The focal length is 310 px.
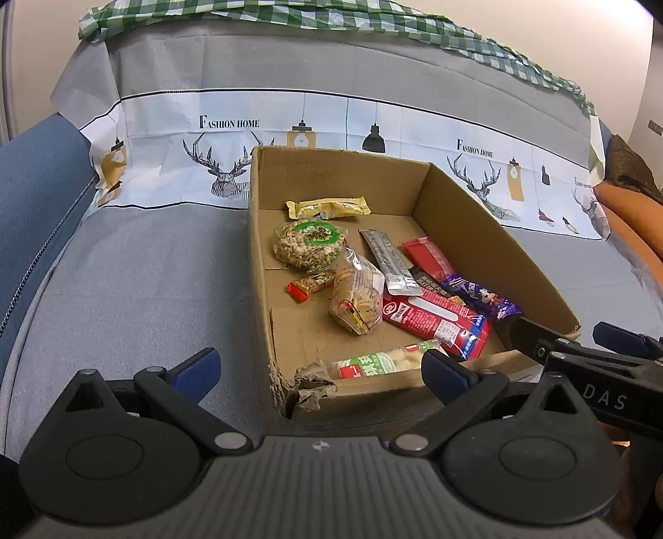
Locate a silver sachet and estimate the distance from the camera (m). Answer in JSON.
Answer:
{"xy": [388, 258], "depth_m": 0.375}

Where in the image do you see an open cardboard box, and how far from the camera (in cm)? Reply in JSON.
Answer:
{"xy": [463, 216], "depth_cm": 39.1}

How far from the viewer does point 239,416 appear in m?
0.249

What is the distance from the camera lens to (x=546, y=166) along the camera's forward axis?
77.0 centimetres

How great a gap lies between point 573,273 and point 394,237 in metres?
0.491

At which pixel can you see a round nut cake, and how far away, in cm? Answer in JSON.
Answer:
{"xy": [309, 245], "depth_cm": 35.3}

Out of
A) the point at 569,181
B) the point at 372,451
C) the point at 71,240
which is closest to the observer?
the point at 372,451

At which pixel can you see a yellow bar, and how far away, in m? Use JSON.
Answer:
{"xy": [327, 207], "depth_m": 0.440}

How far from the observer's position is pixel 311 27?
0.474 m

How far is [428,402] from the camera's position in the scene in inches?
6.87

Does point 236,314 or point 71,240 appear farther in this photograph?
point 71,240

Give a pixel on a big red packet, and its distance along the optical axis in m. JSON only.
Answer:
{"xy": [434, 321], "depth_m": 0.308}

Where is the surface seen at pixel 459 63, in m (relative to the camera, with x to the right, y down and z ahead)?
(0.349, -0.549, 0.589)

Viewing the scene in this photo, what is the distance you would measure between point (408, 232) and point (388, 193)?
0.233 feet

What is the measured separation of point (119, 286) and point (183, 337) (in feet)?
0.401

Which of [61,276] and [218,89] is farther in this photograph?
[218,89]

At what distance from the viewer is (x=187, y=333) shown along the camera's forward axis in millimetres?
304

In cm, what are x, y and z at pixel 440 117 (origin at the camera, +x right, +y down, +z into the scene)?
(29.1, -40.0, 65.3)

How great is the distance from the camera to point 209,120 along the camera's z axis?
1.768ft

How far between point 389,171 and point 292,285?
243mm

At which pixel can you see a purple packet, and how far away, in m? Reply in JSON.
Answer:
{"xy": [481, 295], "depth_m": 0.323}

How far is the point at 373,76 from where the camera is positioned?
57.8 centimetres

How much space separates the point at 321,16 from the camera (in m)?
0.471
